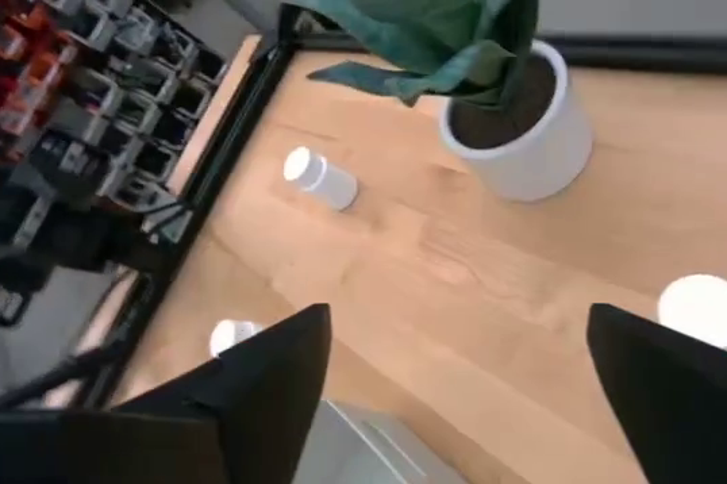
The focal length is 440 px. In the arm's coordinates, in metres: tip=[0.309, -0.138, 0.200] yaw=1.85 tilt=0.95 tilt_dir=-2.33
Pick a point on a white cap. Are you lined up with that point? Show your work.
White cap: pixel (703, 306)
Spot straight below the gripper: (633, 389)
Gap right in the picture ≈ 0.048 m
Gap up in the picture ≈ 0.027 m
Picture right, in the arm's axes = (cos(yaw), sin(yaw)) = (cos(1.85), sin(1.85)) = (-0.276, 0.961)
Picture up, in the arm's axes = (-sin(yaw), cos(yaw)) = (-0.961, -0.276)
Move = gap right × picture right + gap up × picture up = 0.048 × (-0.276, 0.961) + 0.027 × (-0.961, -0.276) = (-0.039, 0.039) m
Goal = tip + move = (0.309, -0.138) + (-0.039, 0.039) = (0.270, -0.099) m
Length of the move = √((-0.039)² + 0.039²) = 0.055 m
Lined up (within 0.02 m)? 0.055 ≥ 0.02, so no
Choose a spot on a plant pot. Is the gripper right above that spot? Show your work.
Plant pot: pixel (526, 168)
Spot straight below the gripper: (633, 389)
Gap right in the picture ≈ -0.031 m
Gap up in the picture ≈ 0.142 m
Picture right, in the arm's axes = (cos(yaw), sin(yaw)) = (cos(1.85), sin(1.85)) = (-0.276, 0.961)
Picture up, in the arm's axes = (-sin(yaw), cos(yaw)) = (-0.961, -0.276)
Move = gap right × picture right + gap up × picture up = -0.031 × (-0.276, 0.961) + 0.142 × (-0.961, -0.276) = (-0.128, -0.069) m
Goal = tip + move = (0.309, -0.138) + (-0.128, -0.069) = (0.181, -0.207) m
Length of the move = √((-0.128)² + (-0.069)²) = 0.145 m
Lined up (within 0.02 m)? 0.145 ≥ 0.02, so no
